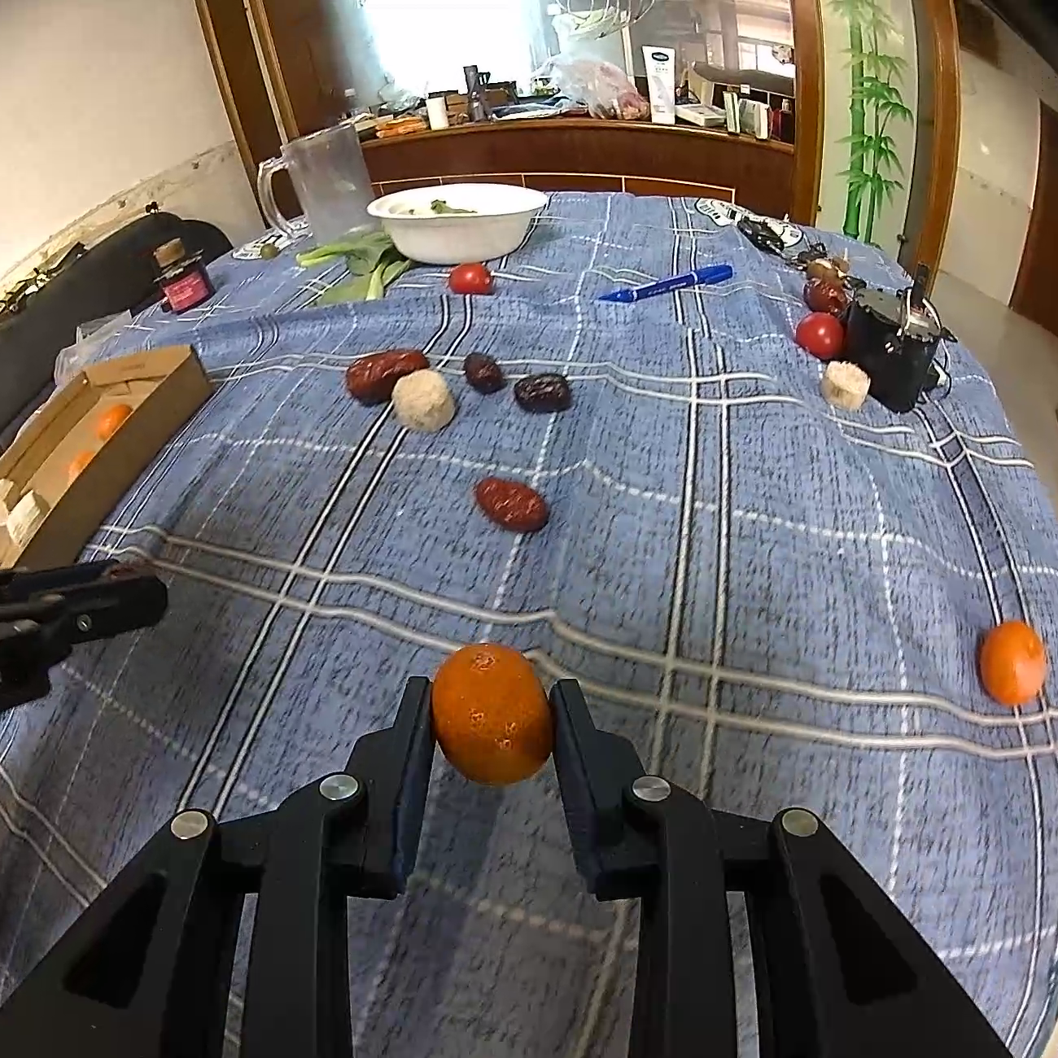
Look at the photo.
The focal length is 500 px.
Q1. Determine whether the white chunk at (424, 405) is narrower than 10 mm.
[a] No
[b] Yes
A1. a

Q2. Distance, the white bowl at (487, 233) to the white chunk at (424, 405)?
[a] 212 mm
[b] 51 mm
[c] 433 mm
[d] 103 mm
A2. a

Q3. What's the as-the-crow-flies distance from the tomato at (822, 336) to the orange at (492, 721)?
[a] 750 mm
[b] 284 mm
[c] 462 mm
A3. b

